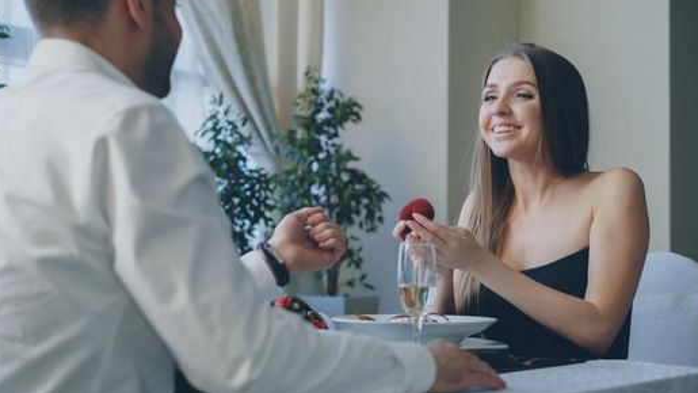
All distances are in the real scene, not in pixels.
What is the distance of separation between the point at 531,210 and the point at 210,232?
1.52 m

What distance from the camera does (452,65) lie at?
435 centimetres

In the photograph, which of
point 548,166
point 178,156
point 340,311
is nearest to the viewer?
point 178,156

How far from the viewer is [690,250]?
14.3ft

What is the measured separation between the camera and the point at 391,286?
450cm

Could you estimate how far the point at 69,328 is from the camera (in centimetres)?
111

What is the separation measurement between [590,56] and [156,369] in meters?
3.61

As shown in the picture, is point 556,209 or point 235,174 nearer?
point 556,209

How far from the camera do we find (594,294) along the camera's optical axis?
82.7 inches

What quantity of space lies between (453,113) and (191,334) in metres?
3.40

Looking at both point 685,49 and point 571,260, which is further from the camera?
point 685,49

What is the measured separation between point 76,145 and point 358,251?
329 centimetres

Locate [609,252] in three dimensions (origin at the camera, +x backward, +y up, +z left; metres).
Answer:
(-2.14, -0.12, -0.57)

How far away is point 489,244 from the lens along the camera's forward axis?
2.51 metres

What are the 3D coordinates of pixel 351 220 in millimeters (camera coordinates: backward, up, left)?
(-4128, -99, -11)

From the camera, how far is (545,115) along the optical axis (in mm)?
2370

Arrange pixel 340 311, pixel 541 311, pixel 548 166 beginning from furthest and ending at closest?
pixel 340 311 → pixel 548 166 → pixel 541 311

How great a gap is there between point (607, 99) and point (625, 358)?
2.32 meters

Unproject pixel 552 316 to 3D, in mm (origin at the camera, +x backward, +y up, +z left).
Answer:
(-2047, -249, -422)

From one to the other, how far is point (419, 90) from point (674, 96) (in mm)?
1105

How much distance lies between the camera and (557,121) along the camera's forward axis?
2374 mm

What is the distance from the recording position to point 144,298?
3.49 feet

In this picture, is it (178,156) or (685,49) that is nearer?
(178,156)
